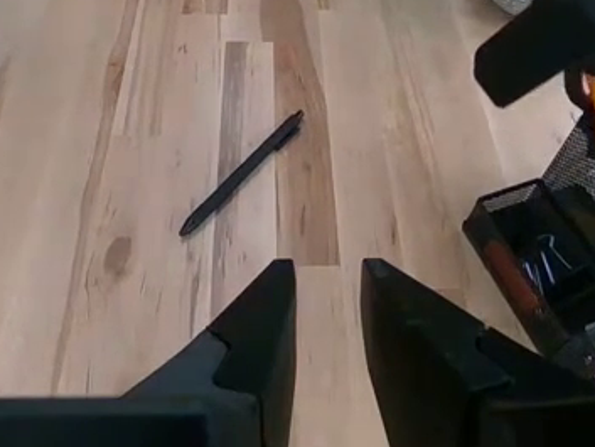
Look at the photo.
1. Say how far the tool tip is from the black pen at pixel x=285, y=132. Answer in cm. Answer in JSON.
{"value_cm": 33.1}
